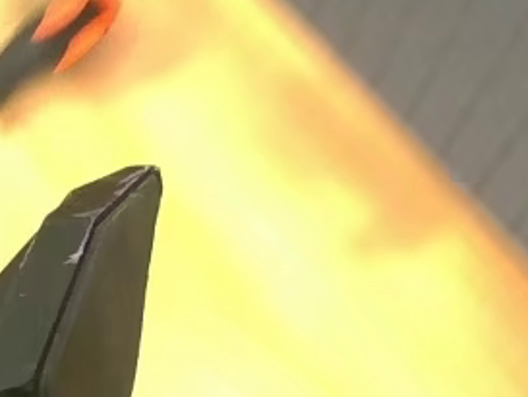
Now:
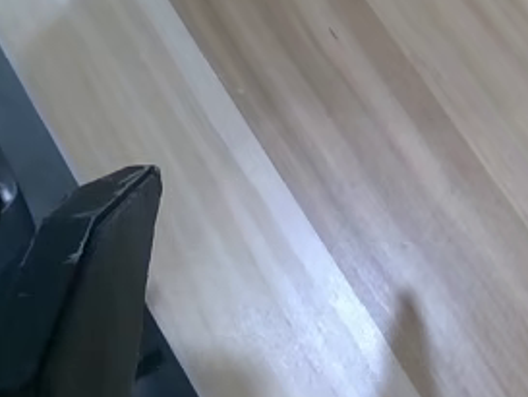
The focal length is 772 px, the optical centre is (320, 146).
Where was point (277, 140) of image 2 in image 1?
out of view
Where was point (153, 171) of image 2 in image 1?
on the gripper
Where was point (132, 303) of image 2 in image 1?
on the gripper
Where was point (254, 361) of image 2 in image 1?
out of view
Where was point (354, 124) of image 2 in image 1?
out of view
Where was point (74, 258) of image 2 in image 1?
on the gripper
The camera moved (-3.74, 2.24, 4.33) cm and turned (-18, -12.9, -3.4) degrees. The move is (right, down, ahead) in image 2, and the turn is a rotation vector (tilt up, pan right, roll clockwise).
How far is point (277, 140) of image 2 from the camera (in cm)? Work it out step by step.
Match in image 1: out of view, so can't triangulate
Depth: about 24.2 cm
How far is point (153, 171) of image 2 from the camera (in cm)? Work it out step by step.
Match in image 1: it moves with the camera, so can't triangulate
Depth: about 12.4 cm
